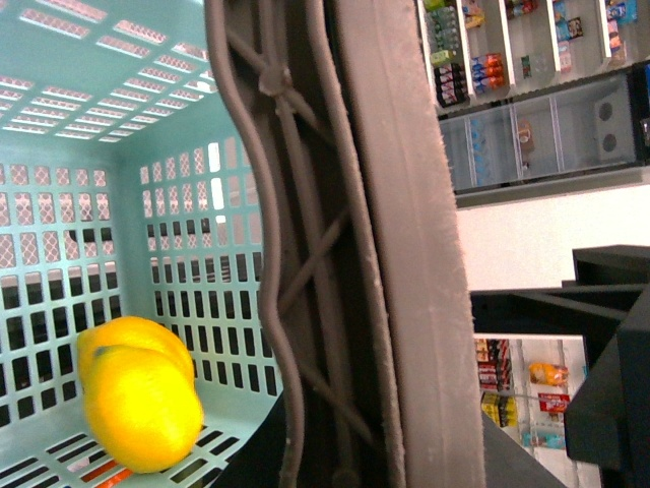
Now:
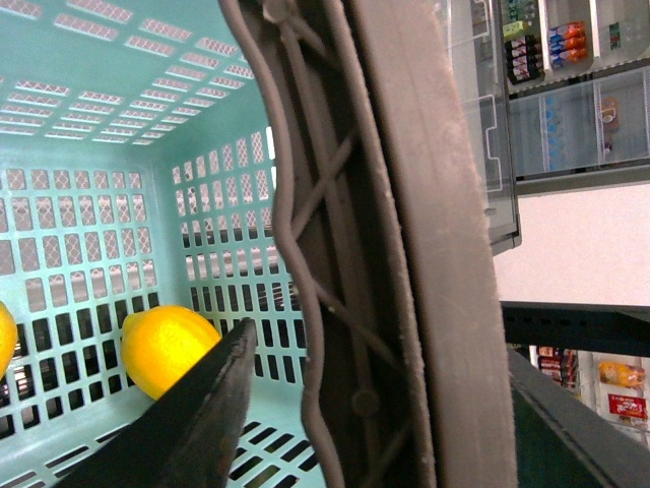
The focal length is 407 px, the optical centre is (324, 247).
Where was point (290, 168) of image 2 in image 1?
moved
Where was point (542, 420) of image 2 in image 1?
on the gripper
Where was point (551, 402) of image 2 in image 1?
on the gripper
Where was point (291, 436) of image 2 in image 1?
hidden
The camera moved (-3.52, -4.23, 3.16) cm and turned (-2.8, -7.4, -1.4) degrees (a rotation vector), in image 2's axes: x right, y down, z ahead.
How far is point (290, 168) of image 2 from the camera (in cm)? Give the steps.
In image 1: it moved, so can't triangulate
Estimated depth: about 7.6 cm
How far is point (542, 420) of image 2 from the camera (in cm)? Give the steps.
In image 1: it moves with the camera, so can't triangulate
Estimated depth: about 7.1 cm
